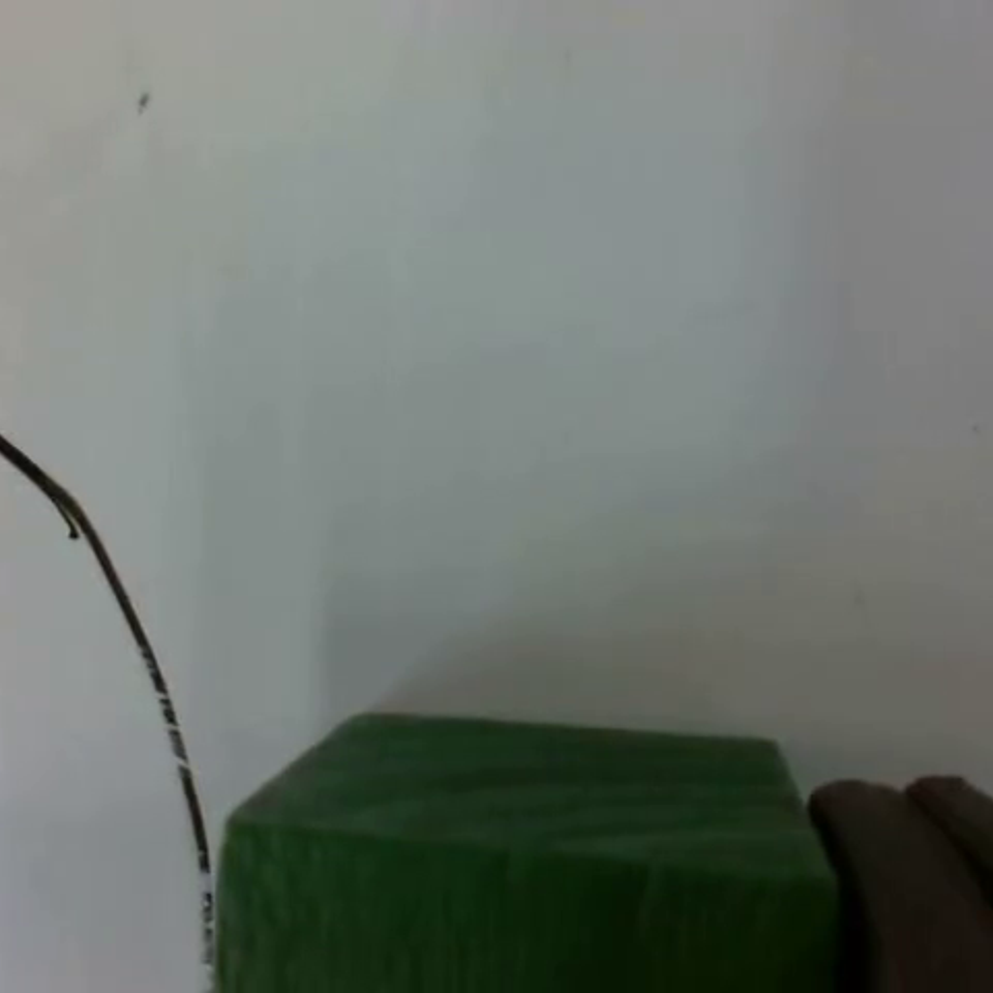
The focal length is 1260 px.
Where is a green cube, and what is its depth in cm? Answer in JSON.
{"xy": [429, 853], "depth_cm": 10.7}
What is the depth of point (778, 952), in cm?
10.1
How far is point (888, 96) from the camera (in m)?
0.14
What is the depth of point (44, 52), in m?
0.17
